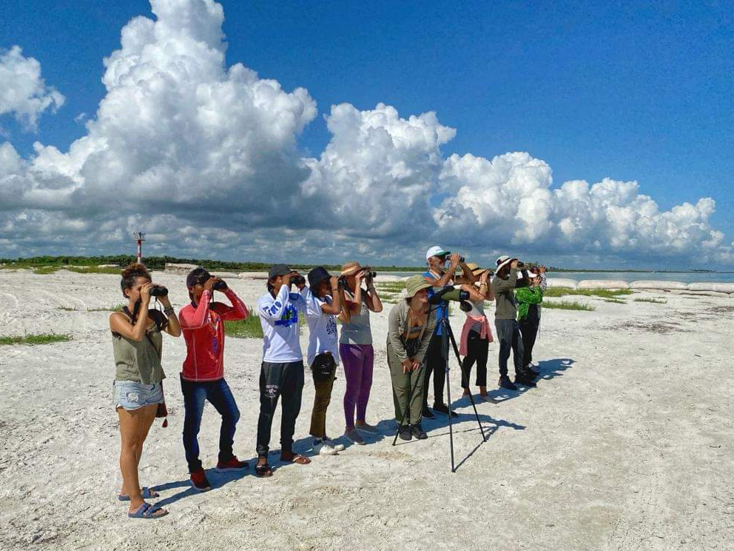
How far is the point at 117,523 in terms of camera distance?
12.5 ft

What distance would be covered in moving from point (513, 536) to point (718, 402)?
224 inches

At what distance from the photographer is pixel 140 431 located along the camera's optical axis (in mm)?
3770

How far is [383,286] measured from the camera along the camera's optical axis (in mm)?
40108

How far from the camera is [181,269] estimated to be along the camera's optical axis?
159 feet

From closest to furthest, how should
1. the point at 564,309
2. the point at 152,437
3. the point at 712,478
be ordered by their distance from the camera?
the point at 712,478
the point at 152,437
the point at 564,309

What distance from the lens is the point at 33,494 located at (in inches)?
170

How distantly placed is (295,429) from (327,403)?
115 centimetres

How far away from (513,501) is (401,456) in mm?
1340

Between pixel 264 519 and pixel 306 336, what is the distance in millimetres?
9380

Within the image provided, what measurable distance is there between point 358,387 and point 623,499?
2802 mm

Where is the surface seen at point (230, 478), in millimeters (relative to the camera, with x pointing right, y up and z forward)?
(-1318, -1962, 4600)

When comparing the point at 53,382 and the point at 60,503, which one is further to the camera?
the point at 53,382

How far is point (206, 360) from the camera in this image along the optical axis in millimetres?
4252

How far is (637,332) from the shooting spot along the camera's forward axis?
1470 centimetres

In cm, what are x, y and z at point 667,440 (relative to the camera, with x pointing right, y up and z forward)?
(362, -199, 580)

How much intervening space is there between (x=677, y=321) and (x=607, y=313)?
287cm

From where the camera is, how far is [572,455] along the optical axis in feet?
17.3

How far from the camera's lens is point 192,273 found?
4.26 metres

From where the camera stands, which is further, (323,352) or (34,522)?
(323,352)

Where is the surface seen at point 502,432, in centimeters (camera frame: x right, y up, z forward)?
(169, -197, 598)

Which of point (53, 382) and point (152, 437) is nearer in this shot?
point (152, 437)

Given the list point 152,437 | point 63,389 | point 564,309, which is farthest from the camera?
point 564,309
